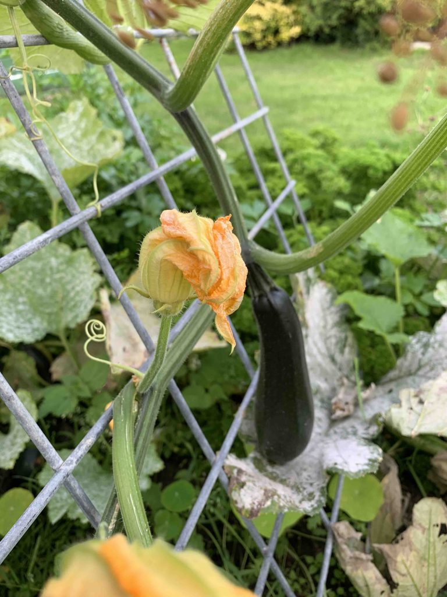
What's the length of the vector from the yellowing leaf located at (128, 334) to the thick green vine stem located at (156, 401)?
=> roughly 24.9 cm
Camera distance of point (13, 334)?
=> Close to 80.2 cm.
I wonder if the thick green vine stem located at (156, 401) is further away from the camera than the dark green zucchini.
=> no
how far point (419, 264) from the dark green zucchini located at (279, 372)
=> Roughly 40.1 cm in a straight line.
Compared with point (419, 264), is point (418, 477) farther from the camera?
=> no
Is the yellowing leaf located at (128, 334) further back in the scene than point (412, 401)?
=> yes
